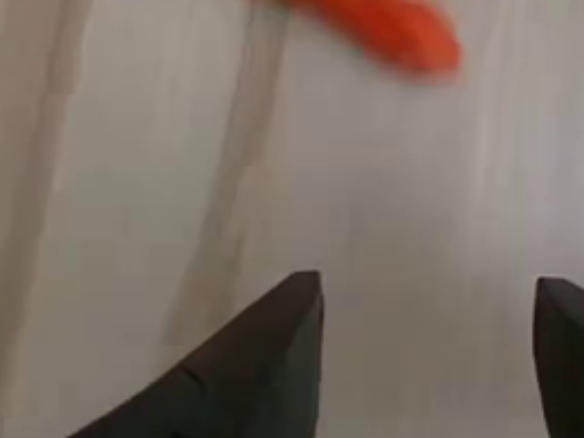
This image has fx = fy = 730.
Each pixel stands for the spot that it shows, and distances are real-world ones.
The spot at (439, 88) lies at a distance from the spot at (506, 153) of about 21 mm.
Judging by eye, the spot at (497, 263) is 160 mm from the camera.
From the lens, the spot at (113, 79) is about 174 mm away.
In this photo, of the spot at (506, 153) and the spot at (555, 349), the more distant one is the spot at (506, 153).
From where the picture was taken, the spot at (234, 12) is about 170 mm away.
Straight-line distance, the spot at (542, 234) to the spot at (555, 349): 70 mm.
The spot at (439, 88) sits 163 mm from the camera.
